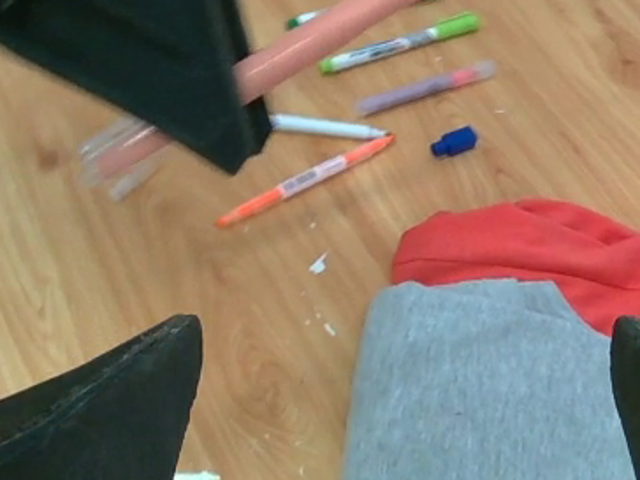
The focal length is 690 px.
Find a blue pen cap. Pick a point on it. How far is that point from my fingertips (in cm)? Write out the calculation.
Where the fingertips would meet: at (380, 330), depth ≈ 14.9 cm
Blue pen cap: at (459, 139), depth ≈ 46.8 cm
Ahead = object depth - fingertip depth = 46.8 - 14.9 = 31.9 cm
Right of the fingertips ≈ 4.0 cm
Down from the fingertips ≈ -8.8 cm
Straight-line distance = √(ahead² + right² + down²) = √(31.9² + 4.0² + (-8.8)²) = 33.3 cm
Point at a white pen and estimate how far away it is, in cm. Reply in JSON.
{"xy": [354, 129], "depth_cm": 45.8}
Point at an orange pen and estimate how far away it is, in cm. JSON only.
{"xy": [327, 169], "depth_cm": 43.5}
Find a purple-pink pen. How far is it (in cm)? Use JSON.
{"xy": [482, 69], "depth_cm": 52.2}
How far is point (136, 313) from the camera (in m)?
0.367
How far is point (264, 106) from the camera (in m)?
0.213
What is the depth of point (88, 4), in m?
0.177
